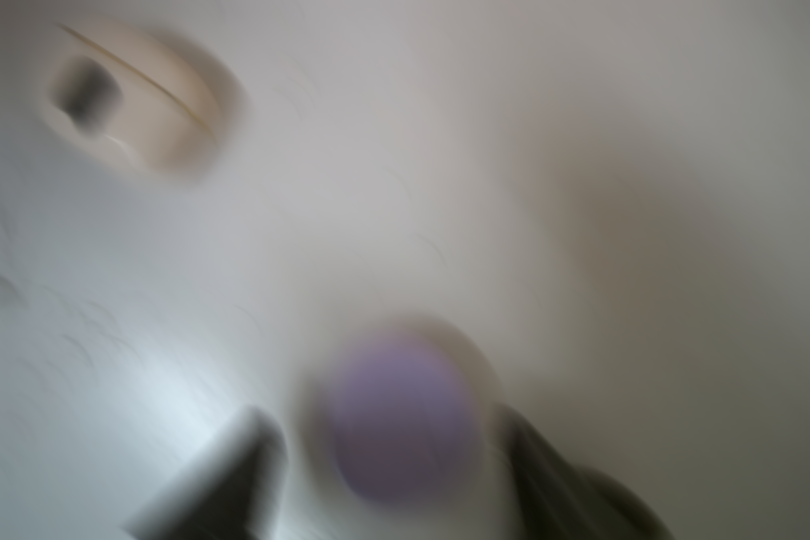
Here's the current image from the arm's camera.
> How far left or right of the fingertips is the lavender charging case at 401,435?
0.2 in right
